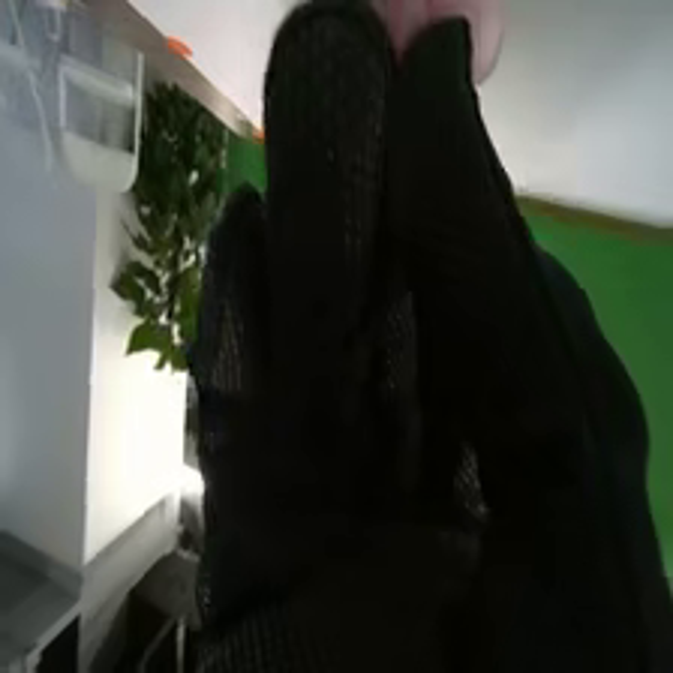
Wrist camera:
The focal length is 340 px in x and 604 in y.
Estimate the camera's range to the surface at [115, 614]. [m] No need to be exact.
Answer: 3.1 m.
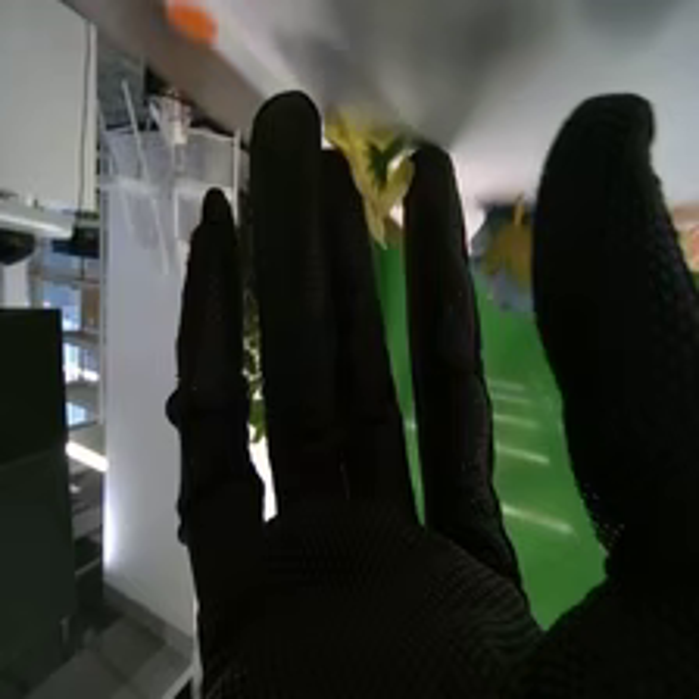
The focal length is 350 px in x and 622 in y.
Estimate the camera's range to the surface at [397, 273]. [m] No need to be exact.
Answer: 1.4 m.
